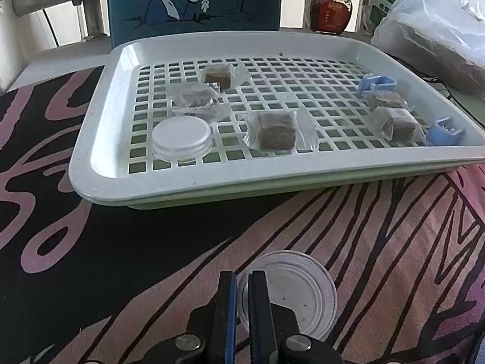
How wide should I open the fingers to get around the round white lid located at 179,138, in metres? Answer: About 0.038 m.
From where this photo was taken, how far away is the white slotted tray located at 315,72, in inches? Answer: About 12.3 in.
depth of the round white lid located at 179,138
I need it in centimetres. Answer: About 19.2 cm.
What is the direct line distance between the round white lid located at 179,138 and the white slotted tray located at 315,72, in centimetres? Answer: About 19.7 cm.
